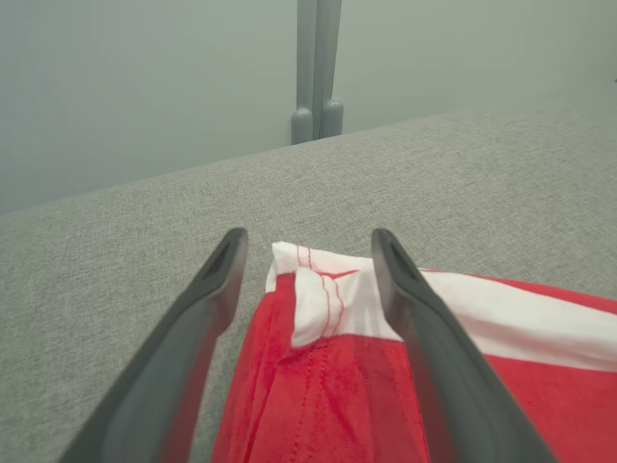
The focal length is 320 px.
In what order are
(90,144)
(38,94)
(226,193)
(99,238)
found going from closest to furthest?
(99,238) < (226,193) < (38,94) < (90,144)

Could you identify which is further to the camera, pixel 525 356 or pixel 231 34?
pixel 231 34

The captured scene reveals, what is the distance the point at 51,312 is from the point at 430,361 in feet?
0.54

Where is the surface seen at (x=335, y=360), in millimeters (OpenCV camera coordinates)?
(10, 49, 120)

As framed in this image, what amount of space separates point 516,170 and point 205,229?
0.736 ft

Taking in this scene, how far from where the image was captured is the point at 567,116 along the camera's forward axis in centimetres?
31.2

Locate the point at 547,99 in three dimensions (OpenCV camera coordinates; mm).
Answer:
(265, -146, 343)

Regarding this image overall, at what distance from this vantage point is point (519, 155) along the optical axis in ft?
0.82

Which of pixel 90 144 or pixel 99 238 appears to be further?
pixel 90 144

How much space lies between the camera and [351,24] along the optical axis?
0.47 m

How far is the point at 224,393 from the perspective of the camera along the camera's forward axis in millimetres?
121

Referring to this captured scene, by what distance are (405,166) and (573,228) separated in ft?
0.36

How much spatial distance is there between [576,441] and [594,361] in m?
0.03

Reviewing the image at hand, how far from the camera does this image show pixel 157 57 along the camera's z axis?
39.1 centimetres

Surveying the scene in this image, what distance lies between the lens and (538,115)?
12.16 inches

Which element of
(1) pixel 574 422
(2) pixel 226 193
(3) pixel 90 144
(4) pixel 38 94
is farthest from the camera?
(3) pixel 90 144

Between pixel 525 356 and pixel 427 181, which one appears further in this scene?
pixel 427 181

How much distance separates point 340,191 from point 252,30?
0.34 metres

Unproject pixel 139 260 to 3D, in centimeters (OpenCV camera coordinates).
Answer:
(-9.0, 1.5, 16.4)

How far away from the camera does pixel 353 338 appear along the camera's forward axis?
119 mm

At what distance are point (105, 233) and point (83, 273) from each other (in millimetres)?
29

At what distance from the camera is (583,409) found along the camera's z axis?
0.11m

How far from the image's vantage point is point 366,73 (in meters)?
0.55
